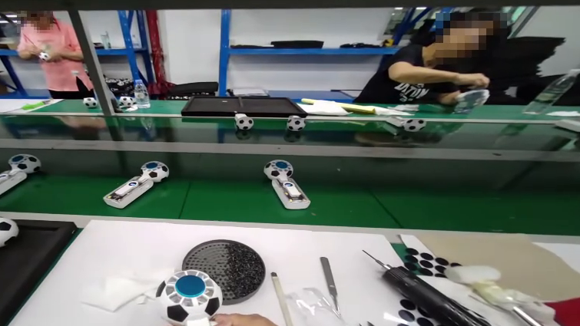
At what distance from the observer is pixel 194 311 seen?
0.17m

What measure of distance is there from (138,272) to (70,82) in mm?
2207

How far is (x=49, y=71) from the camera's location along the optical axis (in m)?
1.41

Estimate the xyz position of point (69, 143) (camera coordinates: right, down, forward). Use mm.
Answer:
(-766, -109, 688)

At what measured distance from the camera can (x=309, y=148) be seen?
82.4 centimetres

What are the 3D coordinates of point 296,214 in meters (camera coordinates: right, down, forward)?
(0.014, 0.137, 0.497)

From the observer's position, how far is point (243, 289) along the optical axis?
0.28m

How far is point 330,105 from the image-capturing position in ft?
4.17

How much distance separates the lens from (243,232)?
1.246 ft

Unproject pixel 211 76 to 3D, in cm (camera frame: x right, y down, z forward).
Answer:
(-86.6, -127.7, 276.0)

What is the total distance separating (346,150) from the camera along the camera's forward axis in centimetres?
83.3

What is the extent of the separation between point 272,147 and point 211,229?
45.8cm

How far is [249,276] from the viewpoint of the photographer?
30.2 centimetres

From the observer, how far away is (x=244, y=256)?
33.2 cm
